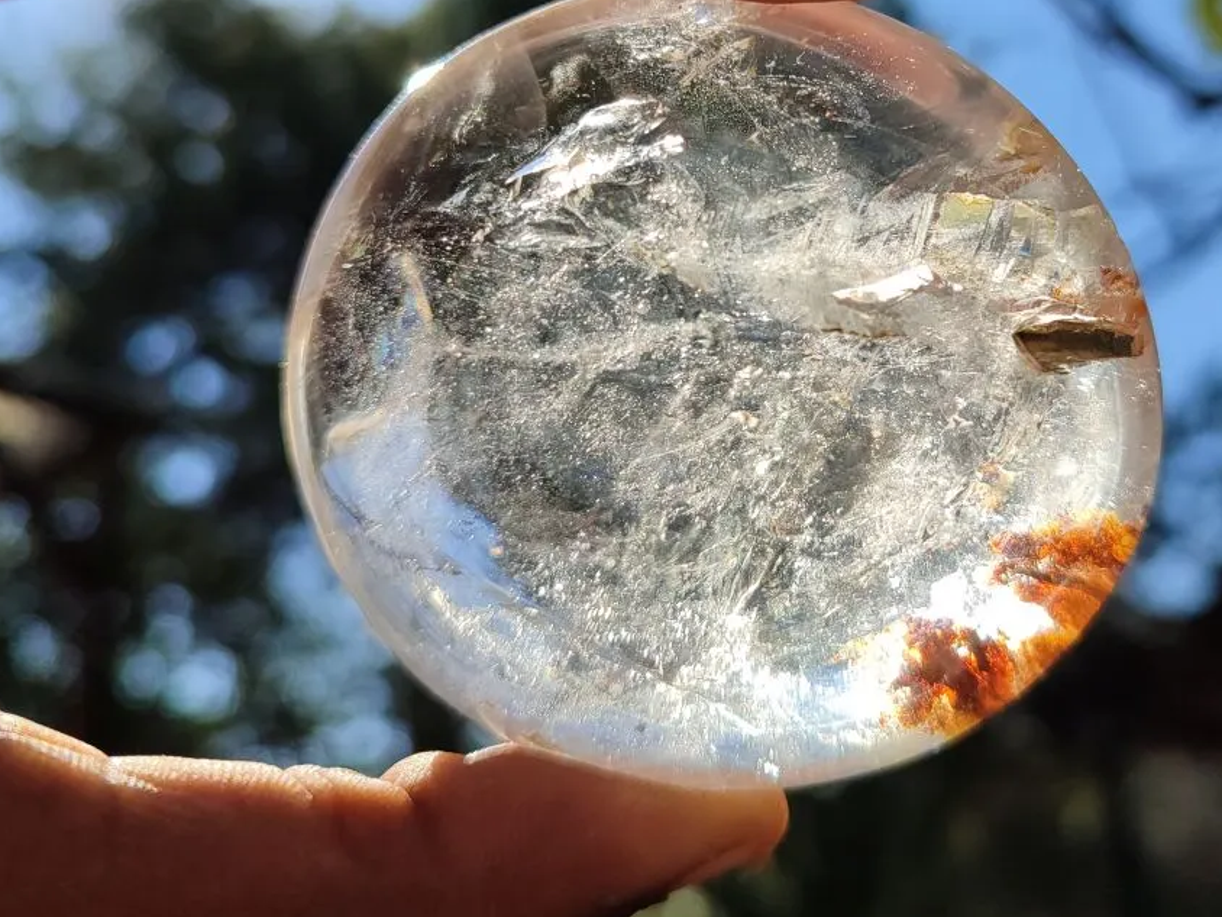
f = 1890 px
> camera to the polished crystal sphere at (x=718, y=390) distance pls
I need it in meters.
about 0.135 m
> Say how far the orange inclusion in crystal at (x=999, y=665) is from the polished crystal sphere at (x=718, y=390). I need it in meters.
about 0.030 m
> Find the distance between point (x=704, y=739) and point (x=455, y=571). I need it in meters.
about 0.022 m
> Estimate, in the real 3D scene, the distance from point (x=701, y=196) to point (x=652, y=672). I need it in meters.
about 0.034 m
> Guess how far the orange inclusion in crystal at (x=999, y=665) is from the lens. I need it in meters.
about 0.140 m
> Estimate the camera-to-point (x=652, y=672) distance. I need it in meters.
about 0.135 m
